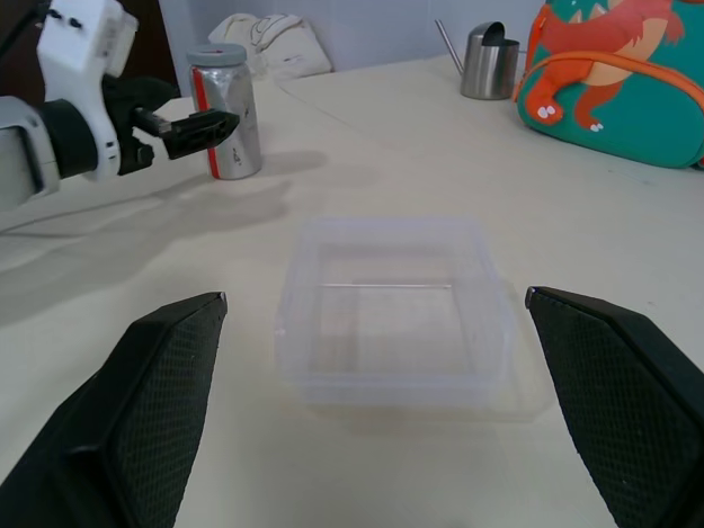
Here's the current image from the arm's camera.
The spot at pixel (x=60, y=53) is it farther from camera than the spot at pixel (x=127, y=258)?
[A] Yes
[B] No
B
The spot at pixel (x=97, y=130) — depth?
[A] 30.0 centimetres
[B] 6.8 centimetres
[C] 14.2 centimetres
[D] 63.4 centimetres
A
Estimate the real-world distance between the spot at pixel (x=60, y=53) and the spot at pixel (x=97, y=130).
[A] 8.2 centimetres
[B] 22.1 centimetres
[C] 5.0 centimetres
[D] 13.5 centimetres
C
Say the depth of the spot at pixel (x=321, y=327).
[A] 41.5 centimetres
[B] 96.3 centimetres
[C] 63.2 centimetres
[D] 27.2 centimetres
D
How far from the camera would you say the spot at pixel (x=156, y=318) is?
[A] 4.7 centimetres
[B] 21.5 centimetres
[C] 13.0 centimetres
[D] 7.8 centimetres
D
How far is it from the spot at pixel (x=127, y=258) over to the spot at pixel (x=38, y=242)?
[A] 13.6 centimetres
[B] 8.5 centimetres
B
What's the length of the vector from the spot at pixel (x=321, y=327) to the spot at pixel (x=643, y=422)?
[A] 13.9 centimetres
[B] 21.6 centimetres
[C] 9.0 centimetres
B
